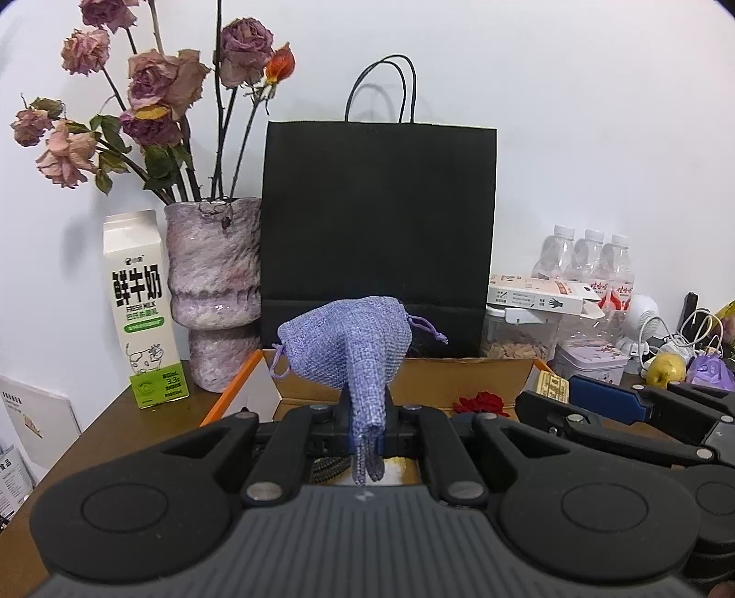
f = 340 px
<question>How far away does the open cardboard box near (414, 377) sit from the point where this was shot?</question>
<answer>37.9 cm</answer>
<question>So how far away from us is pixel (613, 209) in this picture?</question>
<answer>44.8 cm</answer>
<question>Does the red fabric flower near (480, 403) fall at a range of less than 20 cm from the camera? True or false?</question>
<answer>False</answer>
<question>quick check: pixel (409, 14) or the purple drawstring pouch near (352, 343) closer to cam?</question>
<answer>The purple drawstring pouch near (352, 343)</answer>
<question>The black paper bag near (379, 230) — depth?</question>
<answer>35.4 cm</answer>
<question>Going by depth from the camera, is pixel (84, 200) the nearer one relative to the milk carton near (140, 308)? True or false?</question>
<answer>False</answer>
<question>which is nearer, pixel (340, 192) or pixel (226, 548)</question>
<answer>Pixel (226, 548)</answer>
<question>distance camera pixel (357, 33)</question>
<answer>37.5 cm</answer>
